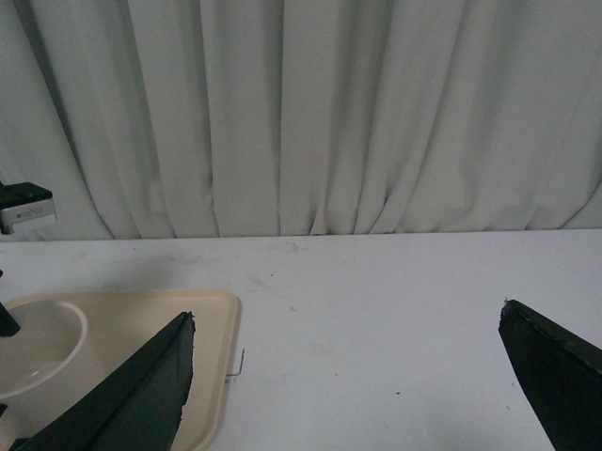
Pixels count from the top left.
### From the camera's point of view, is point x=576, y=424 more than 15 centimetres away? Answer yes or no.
No

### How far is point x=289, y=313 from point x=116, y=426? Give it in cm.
42.5 centimetres

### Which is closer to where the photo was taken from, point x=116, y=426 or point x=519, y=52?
Point x=116, y=426

